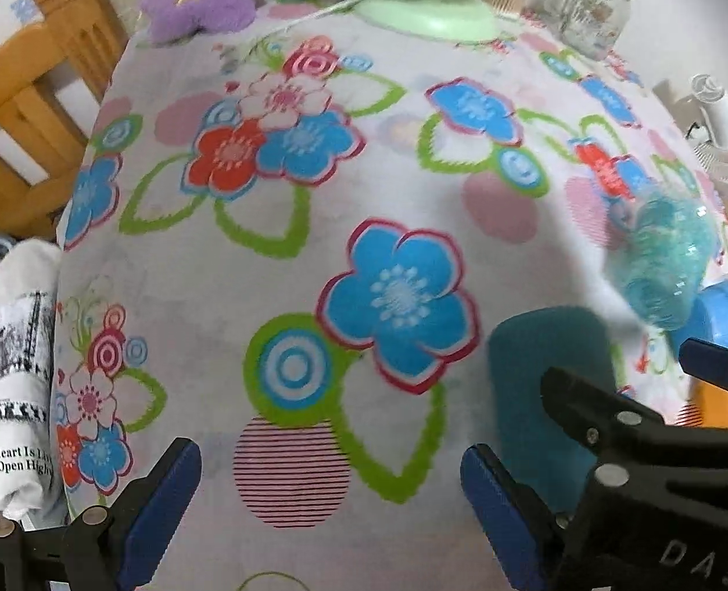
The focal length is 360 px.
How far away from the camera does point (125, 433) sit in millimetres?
153

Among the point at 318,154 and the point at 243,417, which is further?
the point at 318,154

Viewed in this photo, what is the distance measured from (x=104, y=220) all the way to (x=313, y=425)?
20.0 cm

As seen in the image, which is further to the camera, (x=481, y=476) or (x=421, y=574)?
(x=421, y=574)

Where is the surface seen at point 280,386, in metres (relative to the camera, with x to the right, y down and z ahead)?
(-0.041, 0.045, 0.170)

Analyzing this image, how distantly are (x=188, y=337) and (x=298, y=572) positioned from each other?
0.453ft

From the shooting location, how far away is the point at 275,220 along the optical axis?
203mm

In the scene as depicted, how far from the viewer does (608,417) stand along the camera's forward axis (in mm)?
75

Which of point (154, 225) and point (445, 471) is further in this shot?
point (154, 225)

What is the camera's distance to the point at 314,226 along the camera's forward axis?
0.664 ft

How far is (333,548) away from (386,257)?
0.16 metres

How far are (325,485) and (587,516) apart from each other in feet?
0.43

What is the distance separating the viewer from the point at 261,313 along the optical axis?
7.17 inches

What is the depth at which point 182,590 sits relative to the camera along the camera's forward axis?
12.4 centimetres

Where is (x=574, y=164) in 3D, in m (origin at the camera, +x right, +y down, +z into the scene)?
(0.174, -0.113, 0.244)

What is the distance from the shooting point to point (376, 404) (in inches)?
6.71

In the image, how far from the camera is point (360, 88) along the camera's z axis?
25.1 centimetres
